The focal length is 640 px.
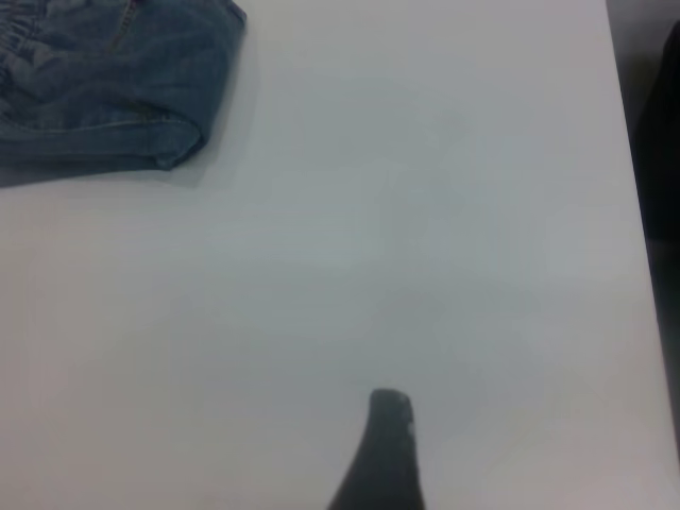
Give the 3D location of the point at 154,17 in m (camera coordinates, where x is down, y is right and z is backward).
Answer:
(-0.222, -0.164, -0.595)

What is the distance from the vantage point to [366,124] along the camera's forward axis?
566 millimetres

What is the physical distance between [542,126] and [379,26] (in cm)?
19.5

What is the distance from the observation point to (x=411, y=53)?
61.8cm

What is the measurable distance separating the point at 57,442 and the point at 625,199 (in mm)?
454

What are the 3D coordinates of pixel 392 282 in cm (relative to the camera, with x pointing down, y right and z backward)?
(1.6, 4.3, -47.7)

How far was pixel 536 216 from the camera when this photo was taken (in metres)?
0.51

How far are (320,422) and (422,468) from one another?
7.0cm

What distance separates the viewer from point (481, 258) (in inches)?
19.21

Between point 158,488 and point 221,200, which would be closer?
point 158,488

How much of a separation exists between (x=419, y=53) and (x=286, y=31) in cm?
13.2

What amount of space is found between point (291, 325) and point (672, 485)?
262 mm

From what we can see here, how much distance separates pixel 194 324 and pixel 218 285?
0.114 feet

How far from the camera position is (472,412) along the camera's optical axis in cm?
42.4

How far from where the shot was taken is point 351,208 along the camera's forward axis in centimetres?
51.4

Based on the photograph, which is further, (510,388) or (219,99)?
(219,99)

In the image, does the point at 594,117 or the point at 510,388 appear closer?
the point at 510,388

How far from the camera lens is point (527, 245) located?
0.49 metres

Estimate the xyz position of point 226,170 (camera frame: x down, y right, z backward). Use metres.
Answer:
(-0.075, -0.089, -0.539)

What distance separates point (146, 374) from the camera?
1.449 feet

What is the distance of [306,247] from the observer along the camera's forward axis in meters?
0.49
